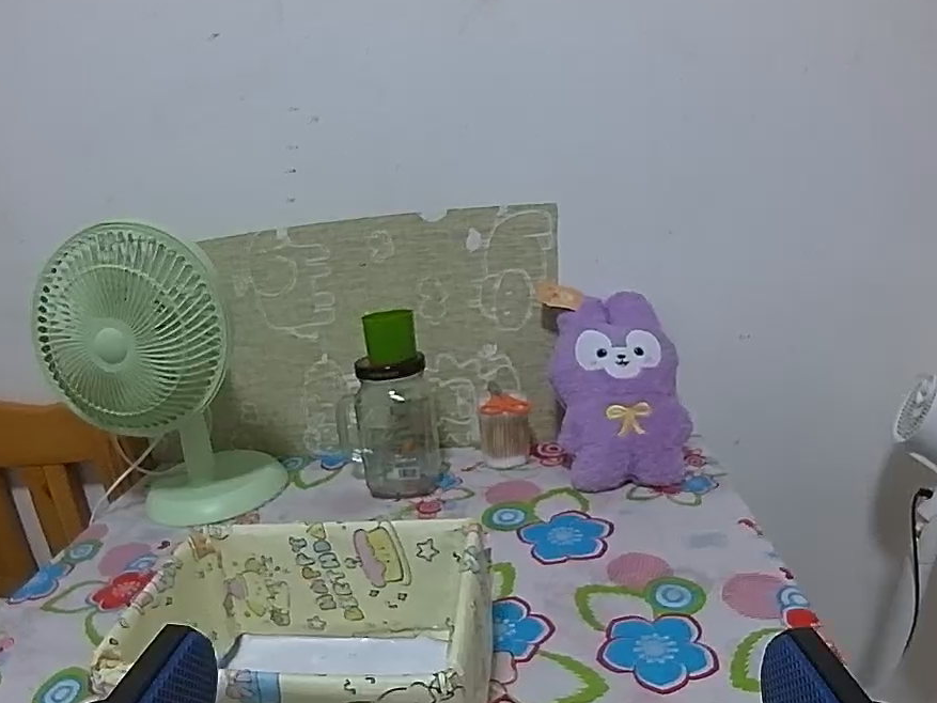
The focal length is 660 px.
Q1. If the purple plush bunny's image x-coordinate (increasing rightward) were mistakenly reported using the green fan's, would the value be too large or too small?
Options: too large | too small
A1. too small

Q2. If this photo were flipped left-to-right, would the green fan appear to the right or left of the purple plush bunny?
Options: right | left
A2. right

